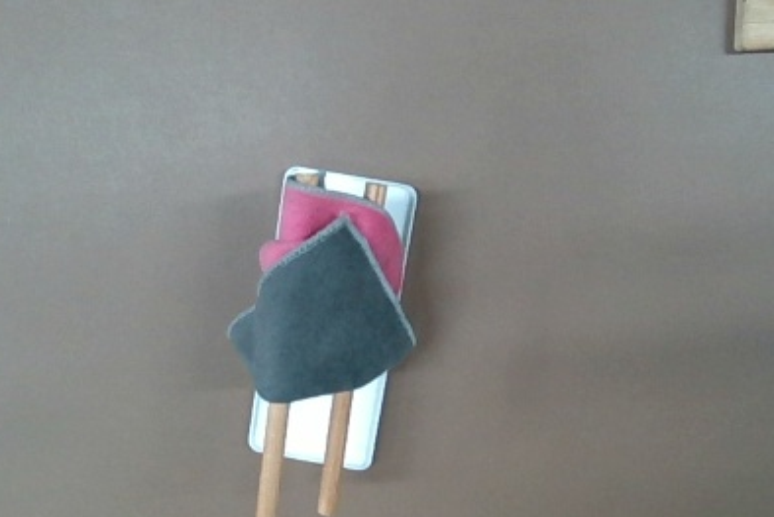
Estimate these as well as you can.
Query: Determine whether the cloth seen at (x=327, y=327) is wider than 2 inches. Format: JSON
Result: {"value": true}
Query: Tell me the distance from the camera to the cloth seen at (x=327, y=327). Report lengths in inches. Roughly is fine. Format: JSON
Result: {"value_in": 20}
